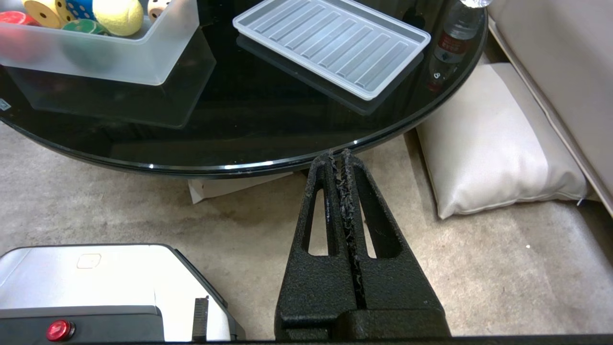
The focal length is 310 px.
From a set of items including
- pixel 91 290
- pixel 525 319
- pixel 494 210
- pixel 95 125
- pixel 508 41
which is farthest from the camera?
pixel 508 41

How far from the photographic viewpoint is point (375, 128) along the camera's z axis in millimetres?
402

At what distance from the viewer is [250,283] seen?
0.68 metres

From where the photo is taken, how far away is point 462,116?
2.618 ft

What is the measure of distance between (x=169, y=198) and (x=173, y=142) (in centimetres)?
46.6

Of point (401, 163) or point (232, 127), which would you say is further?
point (401, 163)

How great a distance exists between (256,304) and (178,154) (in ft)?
1.38

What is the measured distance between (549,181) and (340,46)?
60.4 cm

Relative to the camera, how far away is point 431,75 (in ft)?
1.53

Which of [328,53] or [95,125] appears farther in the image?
[328,53]

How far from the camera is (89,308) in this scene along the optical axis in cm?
45.7

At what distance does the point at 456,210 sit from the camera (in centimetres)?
72.1

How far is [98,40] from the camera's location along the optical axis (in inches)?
14.48

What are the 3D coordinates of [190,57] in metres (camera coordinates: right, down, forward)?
(-0.174, -0.164, 0.464)

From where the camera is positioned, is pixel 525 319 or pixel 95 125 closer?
pixel 95 125

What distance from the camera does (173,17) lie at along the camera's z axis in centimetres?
41.4

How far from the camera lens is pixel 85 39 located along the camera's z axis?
367mm

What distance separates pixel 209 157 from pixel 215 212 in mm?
434

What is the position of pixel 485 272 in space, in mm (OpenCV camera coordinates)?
(403, 237, 699)

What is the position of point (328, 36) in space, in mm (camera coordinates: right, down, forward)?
(33, -209, 496)

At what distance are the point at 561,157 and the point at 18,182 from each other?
1.35 meters

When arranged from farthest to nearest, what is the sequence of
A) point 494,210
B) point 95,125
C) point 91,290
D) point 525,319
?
point 494,210
point 525,319
point 91,290
point 95,125

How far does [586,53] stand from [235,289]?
92.2 cm
